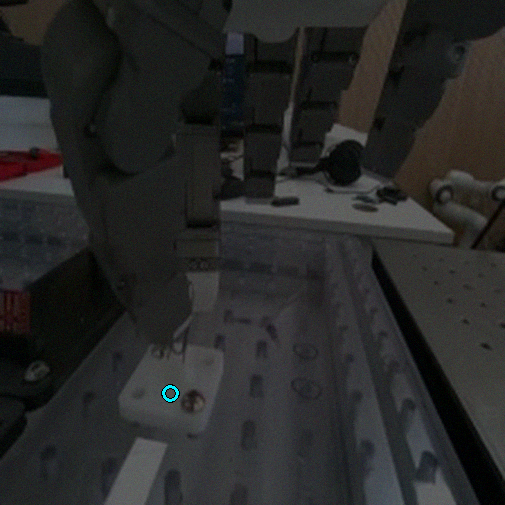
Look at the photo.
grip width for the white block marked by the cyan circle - 40mm
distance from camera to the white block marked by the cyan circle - 135mm
